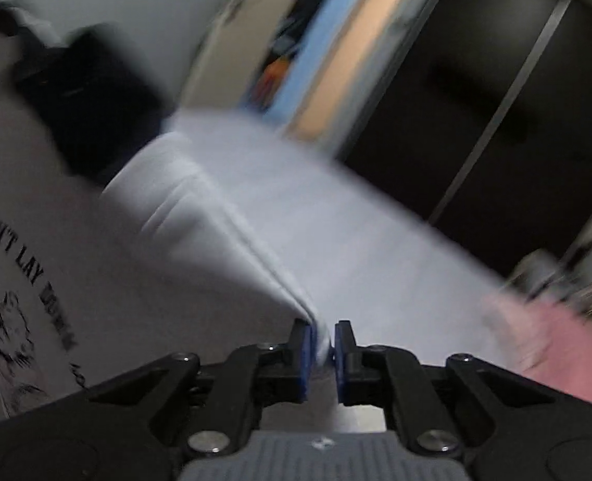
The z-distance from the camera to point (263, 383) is 0.09 m.
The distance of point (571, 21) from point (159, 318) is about 2.44 m.
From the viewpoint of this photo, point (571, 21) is 1.51 m away.
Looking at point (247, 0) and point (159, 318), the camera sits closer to point (159, 318).
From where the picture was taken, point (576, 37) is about 1.53 m away.
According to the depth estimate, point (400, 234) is 1.36 m from the camera.
